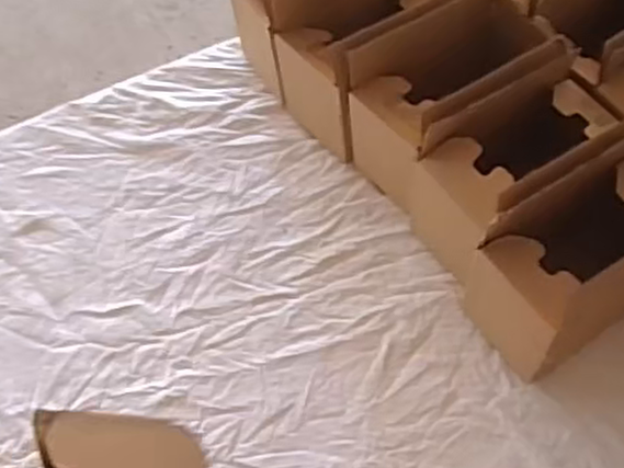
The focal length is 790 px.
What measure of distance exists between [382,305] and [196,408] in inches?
7.81

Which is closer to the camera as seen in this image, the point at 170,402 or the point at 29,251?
the point at 170,402

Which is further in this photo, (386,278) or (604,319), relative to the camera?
(386,278)

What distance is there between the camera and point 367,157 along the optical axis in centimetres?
87.3

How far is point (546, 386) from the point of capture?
763 millimetres

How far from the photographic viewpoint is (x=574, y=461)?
723 mm

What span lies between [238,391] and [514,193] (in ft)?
1.06

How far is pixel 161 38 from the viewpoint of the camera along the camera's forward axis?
2.15 metres

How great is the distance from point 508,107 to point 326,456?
360 mm

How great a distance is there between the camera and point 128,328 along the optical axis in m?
0.83

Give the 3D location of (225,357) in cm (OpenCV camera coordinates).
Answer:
(-8.1, 11.8, 80.5)

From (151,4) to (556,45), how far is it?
170.6 cm

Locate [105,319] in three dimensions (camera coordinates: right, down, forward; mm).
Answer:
(-200, 82, 834)

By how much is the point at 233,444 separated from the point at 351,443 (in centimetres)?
10.6

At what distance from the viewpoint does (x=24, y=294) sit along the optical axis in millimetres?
856

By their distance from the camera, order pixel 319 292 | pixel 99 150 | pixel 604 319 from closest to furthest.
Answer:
pixel 604 319 → pixel 319 292 → pixel 99 150

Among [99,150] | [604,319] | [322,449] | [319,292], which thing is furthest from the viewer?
[99,150]

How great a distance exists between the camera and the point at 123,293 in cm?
84.9

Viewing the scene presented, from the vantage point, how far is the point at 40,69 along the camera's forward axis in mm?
2111

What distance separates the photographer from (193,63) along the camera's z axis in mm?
1022

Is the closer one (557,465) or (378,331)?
(557,465)

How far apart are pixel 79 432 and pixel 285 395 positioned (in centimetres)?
21.0

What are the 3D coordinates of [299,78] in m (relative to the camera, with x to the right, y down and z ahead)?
(-0.014, -0.184, 0.931)
